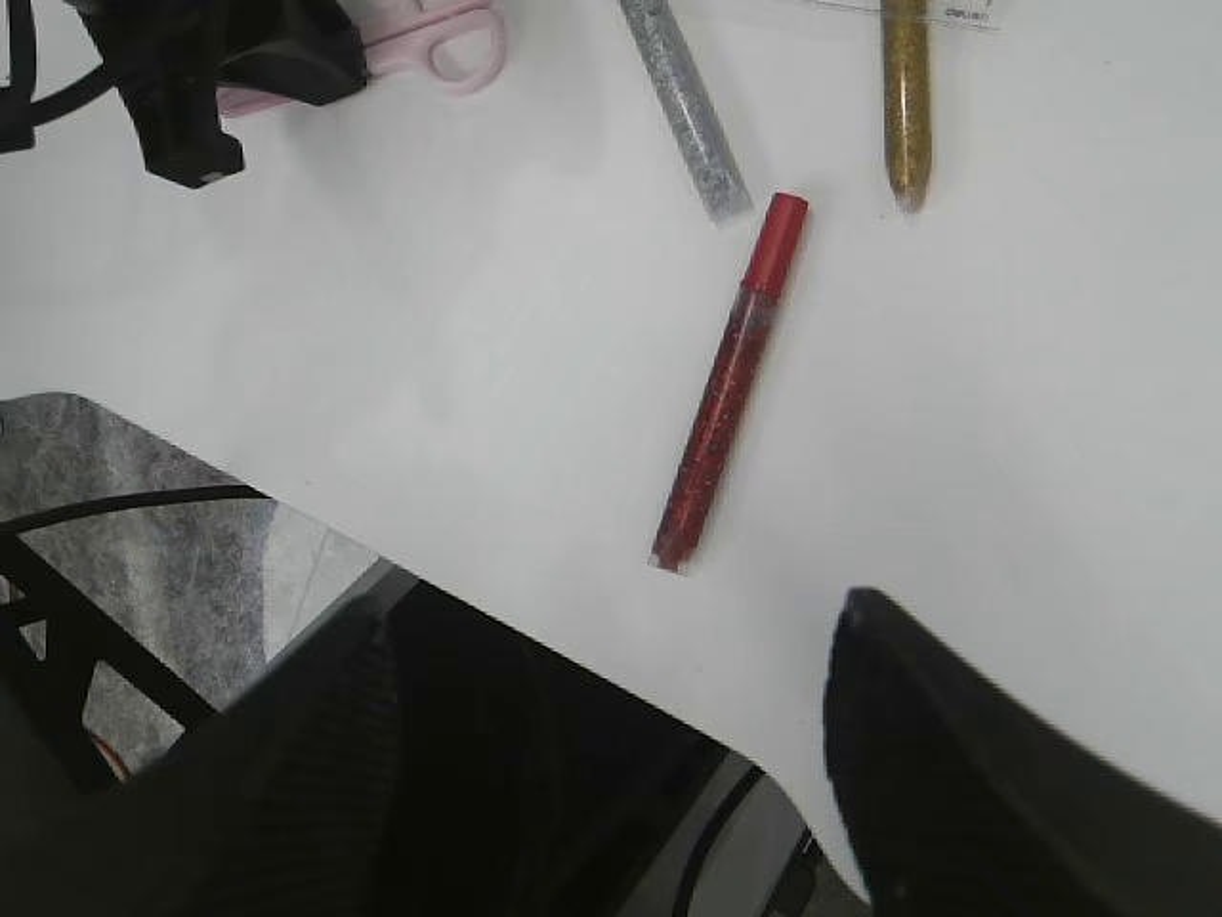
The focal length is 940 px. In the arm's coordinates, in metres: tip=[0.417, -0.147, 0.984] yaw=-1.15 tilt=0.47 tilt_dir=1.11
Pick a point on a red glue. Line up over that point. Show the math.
Red glue: at (732, 383)
Spot straight below the gripper: (778, 455)
Gap right in the picture: about -0.014 m
Gap up in the picture: about 0.024 m
Picture right, in the arm's axes = (cos(yaw), sin(yaw)) = (cos(-1.15), sin(-1.15)) = (0.408, -0.913)
Picture up, in the arm's axes = (-sin(yaw), cos(yaw)) = (0.913, 0.408)
Move = gap right * picture right + gap up * picture up = -0.014 * (0.408, -0.913) + 0.024 * (0.913, 0.408) = (0.016, 0.023) m
Target = tip + move = (0.417, -0.147) + (0.016, 0.023) = (0.433, -0.124) m
Distance to move = sqrt(0.016^2 + 0.023^2) = 0.028 m
Lined up before moving (within 0.02 m)? 0.028 >= 0.02, so no
